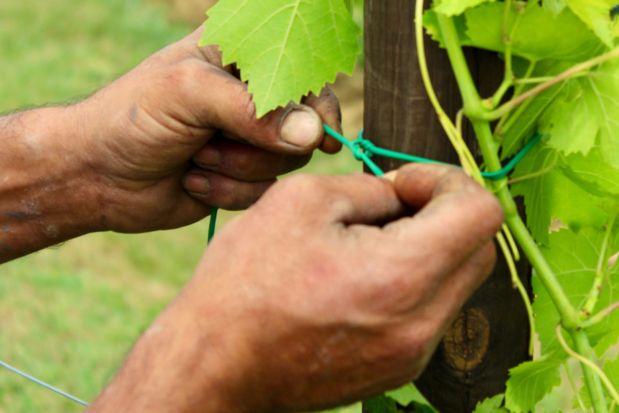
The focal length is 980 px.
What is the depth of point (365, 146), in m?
0.545
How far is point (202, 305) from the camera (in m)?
0.452
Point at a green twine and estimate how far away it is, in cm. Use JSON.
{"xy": [372, 149], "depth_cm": 54.0}
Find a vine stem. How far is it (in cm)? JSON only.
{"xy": [510, 205], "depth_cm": 49.9}
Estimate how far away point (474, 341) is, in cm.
56.0
